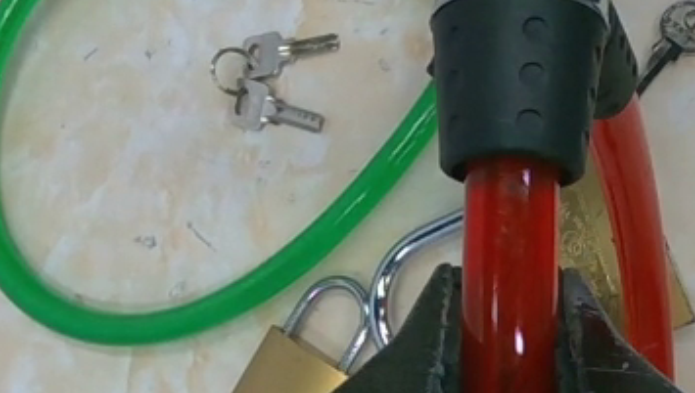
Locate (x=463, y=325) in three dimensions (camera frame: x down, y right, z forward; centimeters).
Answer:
(1.7, 1.6, 11.2)

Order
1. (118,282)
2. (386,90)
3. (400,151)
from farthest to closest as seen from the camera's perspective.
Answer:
(118,282) > (386,90) > (400,151)

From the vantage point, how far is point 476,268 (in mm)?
109

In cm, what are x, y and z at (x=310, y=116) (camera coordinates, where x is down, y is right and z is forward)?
(-3.0, -1.2, 32.3)

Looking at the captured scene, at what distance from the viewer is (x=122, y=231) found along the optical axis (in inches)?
13.98

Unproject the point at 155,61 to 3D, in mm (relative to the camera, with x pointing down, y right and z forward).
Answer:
(-56, -76, 366)

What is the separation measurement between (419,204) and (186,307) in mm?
92

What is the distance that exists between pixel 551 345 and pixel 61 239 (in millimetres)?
297

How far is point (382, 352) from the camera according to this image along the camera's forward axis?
4.10 inches

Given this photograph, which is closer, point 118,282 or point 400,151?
point 400,151

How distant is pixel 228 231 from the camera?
1.086 feet

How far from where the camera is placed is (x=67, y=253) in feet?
1.20

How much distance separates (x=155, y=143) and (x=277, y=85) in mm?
57

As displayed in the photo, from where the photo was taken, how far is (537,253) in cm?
10.6

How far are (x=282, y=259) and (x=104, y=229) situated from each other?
0.311 ft

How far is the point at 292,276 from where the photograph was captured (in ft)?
0.98

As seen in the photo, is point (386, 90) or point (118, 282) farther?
point (118, 282)

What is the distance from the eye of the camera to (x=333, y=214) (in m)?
0.29

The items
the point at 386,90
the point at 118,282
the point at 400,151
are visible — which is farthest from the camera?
the point at 118,282

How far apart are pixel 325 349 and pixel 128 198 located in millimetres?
110

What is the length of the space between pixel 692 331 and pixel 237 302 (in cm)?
15.4

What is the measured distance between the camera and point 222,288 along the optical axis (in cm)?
31.2
